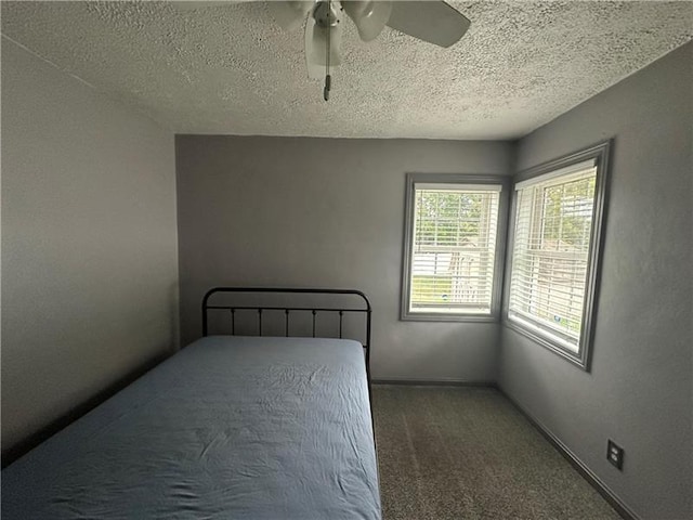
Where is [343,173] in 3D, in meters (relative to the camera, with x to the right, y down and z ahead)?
(-0.02, -0.78, 2.60)

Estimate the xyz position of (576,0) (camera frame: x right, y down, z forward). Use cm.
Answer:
(85, -95, 106)

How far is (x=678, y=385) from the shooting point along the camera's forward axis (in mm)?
1244

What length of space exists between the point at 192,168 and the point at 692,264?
3.26 m

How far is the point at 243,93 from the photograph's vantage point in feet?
5.92

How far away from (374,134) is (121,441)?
2.52 meters

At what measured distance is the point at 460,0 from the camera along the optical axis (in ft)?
3.50

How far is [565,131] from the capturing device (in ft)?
6.45

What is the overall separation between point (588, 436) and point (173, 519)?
7.04 feet

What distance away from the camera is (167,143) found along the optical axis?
2.47 m

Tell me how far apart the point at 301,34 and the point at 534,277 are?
2270mm

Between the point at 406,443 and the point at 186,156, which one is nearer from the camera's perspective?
the point at 406,443

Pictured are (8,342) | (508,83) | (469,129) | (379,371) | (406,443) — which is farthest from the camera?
(379,371)

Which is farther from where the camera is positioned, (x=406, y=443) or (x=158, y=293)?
(x=158, y=293)

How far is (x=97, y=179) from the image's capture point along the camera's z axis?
1.77 metres

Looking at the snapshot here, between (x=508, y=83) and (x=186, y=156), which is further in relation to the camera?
(x=186, y=156)

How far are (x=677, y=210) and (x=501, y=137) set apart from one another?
4.88 feet

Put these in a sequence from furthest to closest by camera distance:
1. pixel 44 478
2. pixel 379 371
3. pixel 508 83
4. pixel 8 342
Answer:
pixel 379 371
pixel 508 83
pixel 8 342
pixel 44 478

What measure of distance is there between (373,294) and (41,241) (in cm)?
220

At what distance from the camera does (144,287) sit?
2.22m

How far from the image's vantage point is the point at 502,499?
1555 mm

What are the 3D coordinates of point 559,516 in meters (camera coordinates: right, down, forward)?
(1.09, 1.31, 1.48)

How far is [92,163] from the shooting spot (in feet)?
5.68
